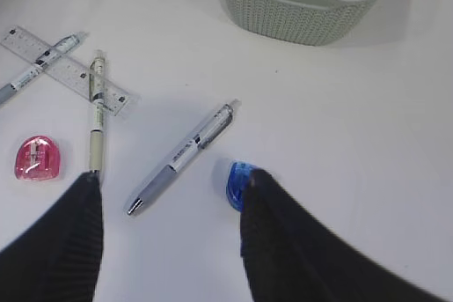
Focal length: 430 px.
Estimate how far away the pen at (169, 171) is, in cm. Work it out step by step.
True size ≈ 14.6 cm
Endpoints: (128, 214), (235, 105)
Size in pixels = √((235 - 128)² + (214 - 105)²) = 153 px
Distance from the camera = focal length · true size / size in pixels = 430 · 14.6 / 153 = 41.0 cm
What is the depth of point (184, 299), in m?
0.351
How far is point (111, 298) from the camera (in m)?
0.355
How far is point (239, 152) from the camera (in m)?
0.407
